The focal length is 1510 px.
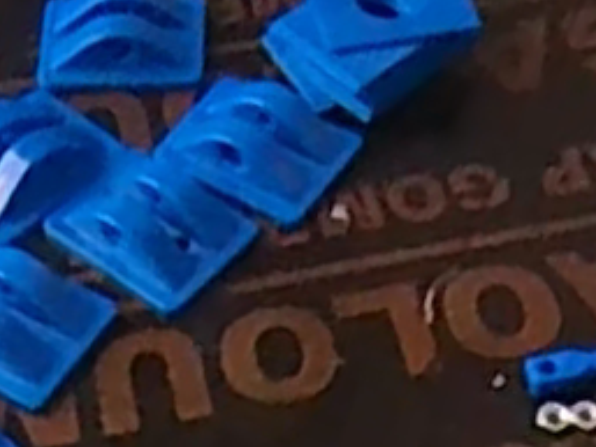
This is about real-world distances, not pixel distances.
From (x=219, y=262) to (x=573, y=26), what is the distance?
12.7 cm

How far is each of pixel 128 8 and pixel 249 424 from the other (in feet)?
0.443

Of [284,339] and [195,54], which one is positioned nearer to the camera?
[284,339]

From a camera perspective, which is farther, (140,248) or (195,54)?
(195,54)

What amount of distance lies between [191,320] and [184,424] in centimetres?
2.8

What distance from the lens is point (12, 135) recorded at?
0.381 m

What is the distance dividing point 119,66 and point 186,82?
1.9 cm

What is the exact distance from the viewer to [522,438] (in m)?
0.335

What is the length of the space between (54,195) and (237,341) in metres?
0.063

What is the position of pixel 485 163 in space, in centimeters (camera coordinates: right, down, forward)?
(4.8, -1.5, 38.9)

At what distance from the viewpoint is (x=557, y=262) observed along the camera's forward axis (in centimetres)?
36.9

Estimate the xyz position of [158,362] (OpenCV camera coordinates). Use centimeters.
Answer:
(-3.3, 3.3, 35.0)

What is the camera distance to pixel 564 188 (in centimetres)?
38.4

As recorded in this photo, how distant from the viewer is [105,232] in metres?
0.368

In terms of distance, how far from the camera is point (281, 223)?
0.376 m

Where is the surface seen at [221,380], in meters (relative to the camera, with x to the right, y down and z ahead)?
(-0.018, 0.036, 0.347)

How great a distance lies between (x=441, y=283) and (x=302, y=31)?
0.263 ft

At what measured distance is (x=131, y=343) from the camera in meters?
0.352

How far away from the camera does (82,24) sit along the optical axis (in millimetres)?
413

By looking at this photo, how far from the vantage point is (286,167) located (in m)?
0.382
